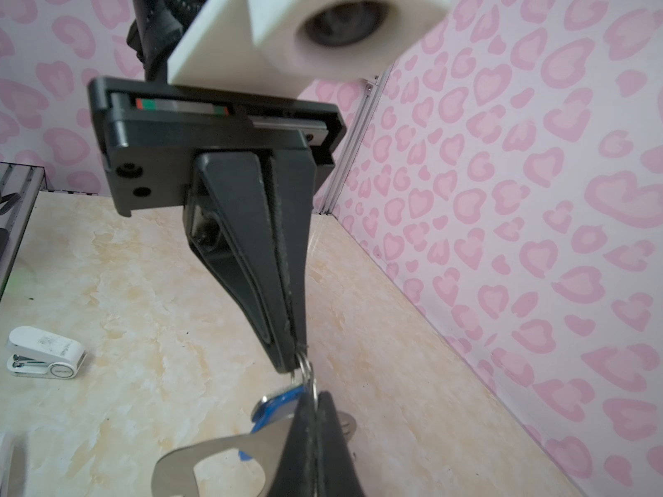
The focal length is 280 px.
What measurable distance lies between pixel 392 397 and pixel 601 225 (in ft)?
1.383

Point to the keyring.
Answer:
(219, 456)

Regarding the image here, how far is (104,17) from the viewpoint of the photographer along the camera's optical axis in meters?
0.472

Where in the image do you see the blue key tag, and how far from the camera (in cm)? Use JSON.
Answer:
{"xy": [279, 402], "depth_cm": 10.8}

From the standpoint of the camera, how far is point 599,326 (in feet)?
1.548

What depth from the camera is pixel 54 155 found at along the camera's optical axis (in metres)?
0.532

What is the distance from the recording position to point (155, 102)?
0.295ft

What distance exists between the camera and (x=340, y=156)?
2.914ft

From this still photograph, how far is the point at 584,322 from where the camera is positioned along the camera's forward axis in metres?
0.486

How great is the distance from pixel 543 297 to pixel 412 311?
243 mm

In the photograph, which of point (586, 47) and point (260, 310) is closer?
point (260, 310)

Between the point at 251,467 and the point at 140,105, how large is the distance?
34.3 centimetres

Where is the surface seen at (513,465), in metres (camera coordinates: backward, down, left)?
(-0.443, 0.311, -0.276)

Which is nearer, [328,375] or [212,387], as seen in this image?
[212,387]

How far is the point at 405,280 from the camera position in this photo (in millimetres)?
750

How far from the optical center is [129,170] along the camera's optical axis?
89mm

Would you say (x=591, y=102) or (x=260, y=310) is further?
(x=591, y=102)

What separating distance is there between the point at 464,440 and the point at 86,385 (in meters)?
0.518

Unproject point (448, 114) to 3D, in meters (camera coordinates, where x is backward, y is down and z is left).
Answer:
(-0.668, -0.290, -0.269)
